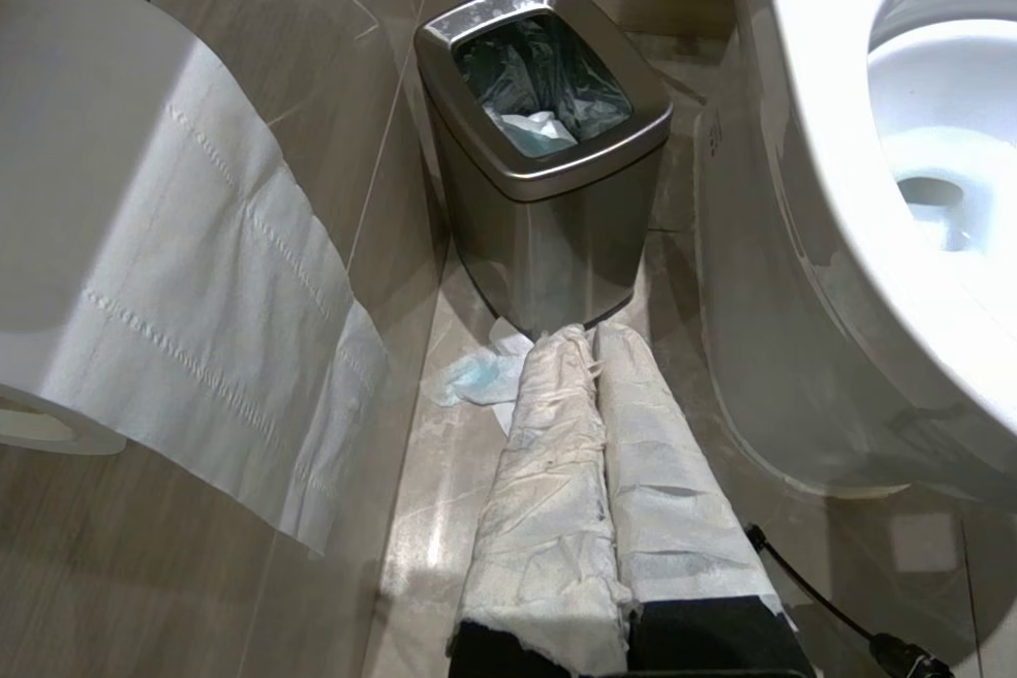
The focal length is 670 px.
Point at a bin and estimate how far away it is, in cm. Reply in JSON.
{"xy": [549, 197], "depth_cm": 56.8}
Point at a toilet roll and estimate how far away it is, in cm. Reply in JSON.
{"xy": [108, 282], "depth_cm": 14.9}
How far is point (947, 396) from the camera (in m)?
0.340
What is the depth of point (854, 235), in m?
0.370
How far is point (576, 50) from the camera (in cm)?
64.1
